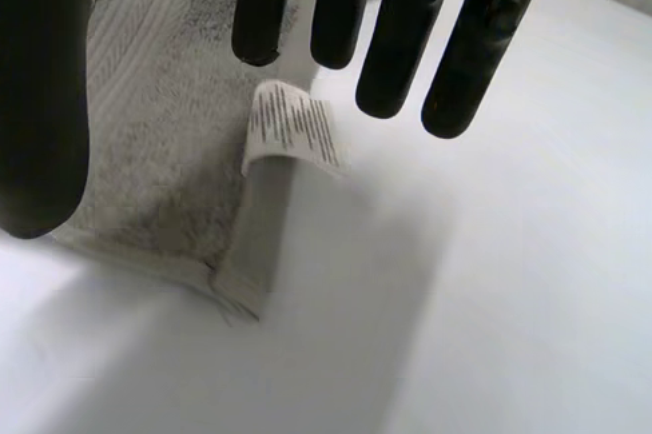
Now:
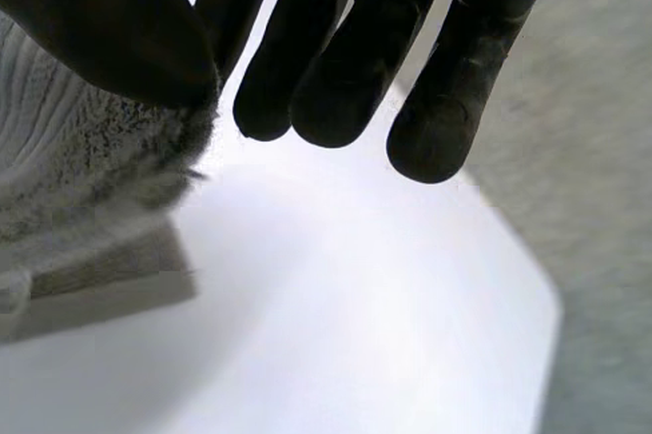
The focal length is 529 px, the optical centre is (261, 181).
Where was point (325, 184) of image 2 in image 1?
[549, 85]
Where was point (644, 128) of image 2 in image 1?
out of view
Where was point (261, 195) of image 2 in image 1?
[493, 118]
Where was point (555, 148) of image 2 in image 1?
out of view
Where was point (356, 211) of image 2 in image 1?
[601, 101]
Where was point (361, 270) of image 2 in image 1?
out of view
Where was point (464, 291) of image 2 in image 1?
out of view
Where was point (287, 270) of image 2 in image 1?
[579, 189]
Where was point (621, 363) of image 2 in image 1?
out of view
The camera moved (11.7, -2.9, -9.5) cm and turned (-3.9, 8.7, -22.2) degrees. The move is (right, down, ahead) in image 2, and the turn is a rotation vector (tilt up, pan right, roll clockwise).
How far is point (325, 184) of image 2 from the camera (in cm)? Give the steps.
Same point in image 1: (549, 85)
Lens distortion: small
With the camera's turn undone = (549, 85) rotated by (3.9, -8.7, 22.2) degrees = (476, 151)
Shift in x = 476 − 325 = 151 px
Pixels from centre = 476 − 261 = 215 px
Depth = (focal length × move right − pixels from centre × move ahead) ÷ shift = (529 × 11.7 − 215 × (-9.5)) ÷ 151 = (6189.3 − (-2042.5)) ÷ 151 = 8231.8 ÷ 151 = 54.5 cm
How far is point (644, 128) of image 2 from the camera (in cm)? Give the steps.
Same point in image 1: out of view, so can't triangulate
Depth ≈ 57.4 cm
